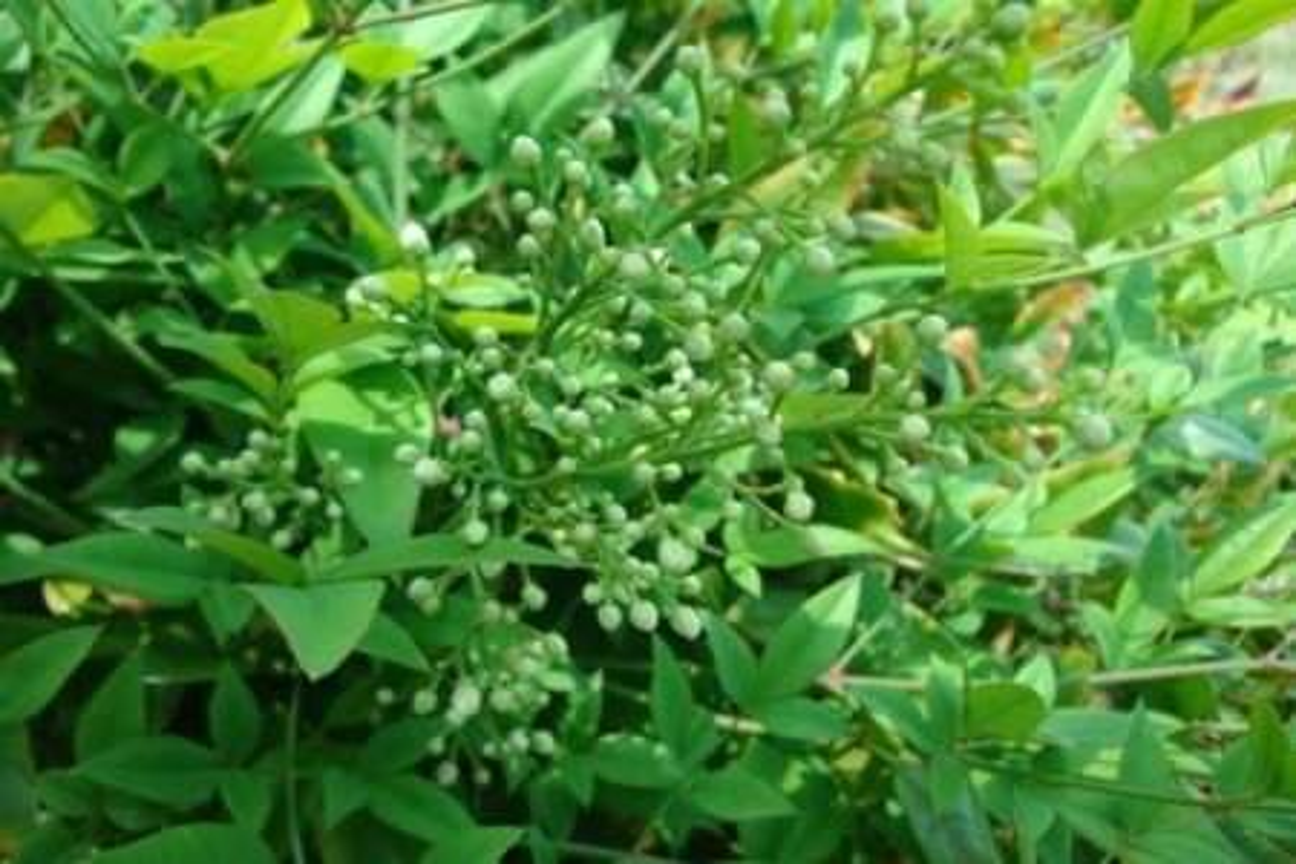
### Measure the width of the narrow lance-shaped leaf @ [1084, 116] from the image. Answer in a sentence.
Width-wise, the narrow lance-shaped leaf @ [1084, 116] comes in at 1.4cm.

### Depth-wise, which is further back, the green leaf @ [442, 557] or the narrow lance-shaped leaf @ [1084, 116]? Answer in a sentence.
In terms of distance to the camera, between the green leaf @ [442, 557] and the narrow lance-shaped leaf @ [1084, 116] the larger belongs to the narrow lance-shaped leaf.

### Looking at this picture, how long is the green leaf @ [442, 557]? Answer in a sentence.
The estimated length of the green leaf @ [442, 557] is 6.1cm.

